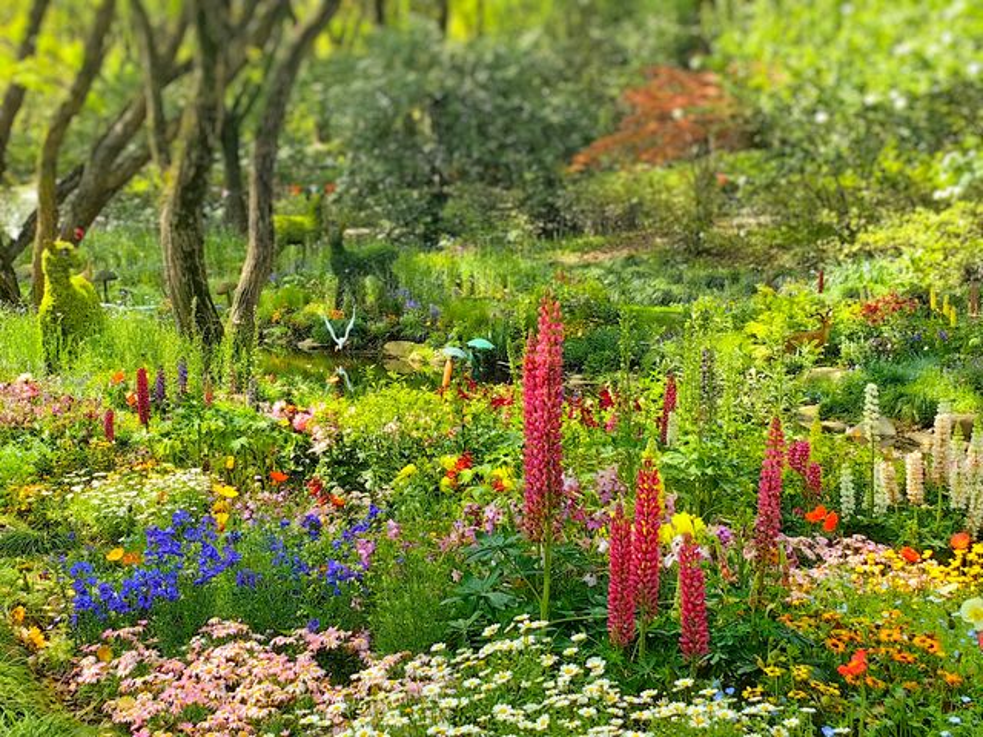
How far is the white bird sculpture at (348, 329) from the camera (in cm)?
826.6
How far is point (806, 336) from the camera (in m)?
7.742
